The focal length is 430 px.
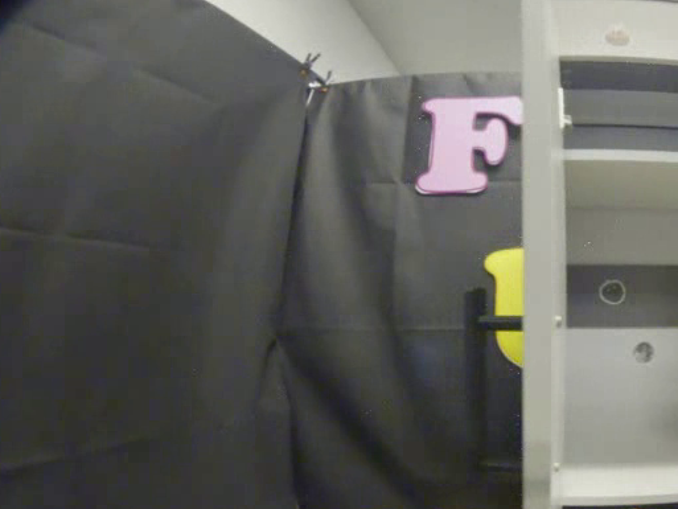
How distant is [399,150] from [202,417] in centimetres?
90.4

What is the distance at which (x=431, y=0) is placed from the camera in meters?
2.18

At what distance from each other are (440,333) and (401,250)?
0.26 meters

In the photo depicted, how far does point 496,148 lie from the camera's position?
3.413ft

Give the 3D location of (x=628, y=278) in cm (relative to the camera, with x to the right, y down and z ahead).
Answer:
(48.3, 3.6, 59.0)

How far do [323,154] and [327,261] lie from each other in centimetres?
36.3

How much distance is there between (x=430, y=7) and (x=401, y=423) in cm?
261.8

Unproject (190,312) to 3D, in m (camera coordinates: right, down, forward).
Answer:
(-0.343, 0.130, 0.911)

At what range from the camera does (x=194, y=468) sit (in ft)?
2.63

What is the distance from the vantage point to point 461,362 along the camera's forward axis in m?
0.94

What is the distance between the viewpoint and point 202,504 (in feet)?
2.54

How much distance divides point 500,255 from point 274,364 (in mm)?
668

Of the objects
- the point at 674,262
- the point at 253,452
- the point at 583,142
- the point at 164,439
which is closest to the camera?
the point at 674,262

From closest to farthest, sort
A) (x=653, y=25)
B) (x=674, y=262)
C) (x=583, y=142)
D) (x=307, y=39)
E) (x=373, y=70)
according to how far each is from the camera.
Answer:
(x=653, y=25) → (x=674, y=262) → (x=583, y=142) → (x=307, y=39) → (x=373, y=70)

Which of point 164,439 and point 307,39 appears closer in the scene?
point 164,439

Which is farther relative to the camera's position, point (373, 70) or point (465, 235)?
point (373, 70)

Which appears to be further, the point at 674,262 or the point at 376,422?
the point at 376,422

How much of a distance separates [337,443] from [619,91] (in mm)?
1108

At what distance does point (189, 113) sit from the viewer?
0.96 metres

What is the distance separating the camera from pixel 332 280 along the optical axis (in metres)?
1.12

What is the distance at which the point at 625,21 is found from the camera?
1.370 feet

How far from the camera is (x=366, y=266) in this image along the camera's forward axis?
109.8 centimetres

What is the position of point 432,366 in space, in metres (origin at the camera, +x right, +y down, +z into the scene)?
(0.220, 0.309, 0.972)
